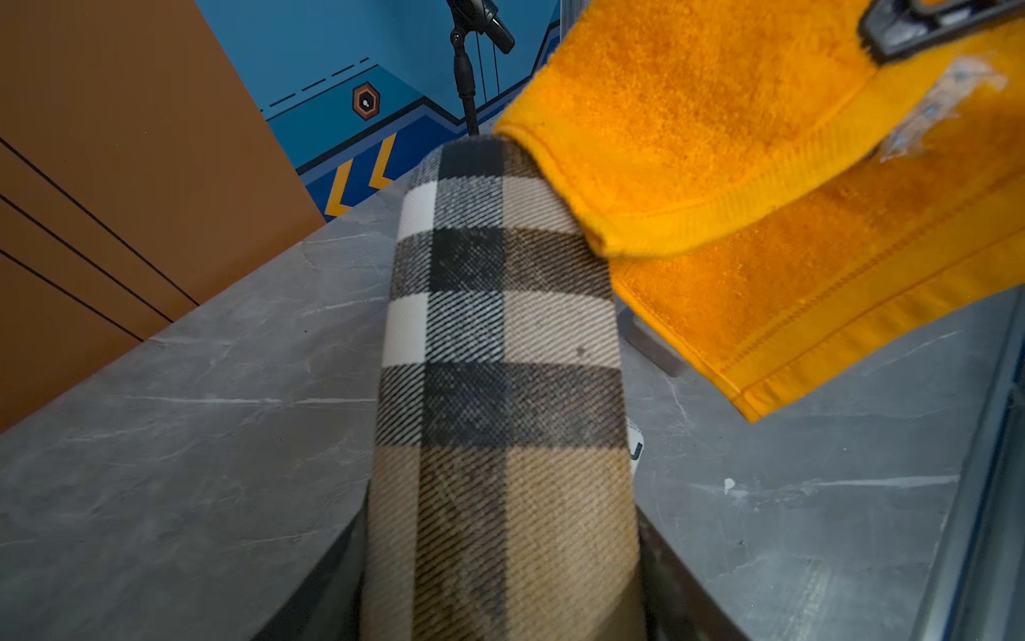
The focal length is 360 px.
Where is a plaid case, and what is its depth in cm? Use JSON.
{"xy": [503, 410], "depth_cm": 7.0}
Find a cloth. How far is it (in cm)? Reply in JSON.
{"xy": [702, 125], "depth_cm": 11.3}
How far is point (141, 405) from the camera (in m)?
0.401
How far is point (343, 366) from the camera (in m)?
0.404
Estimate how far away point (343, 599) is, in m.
0.071
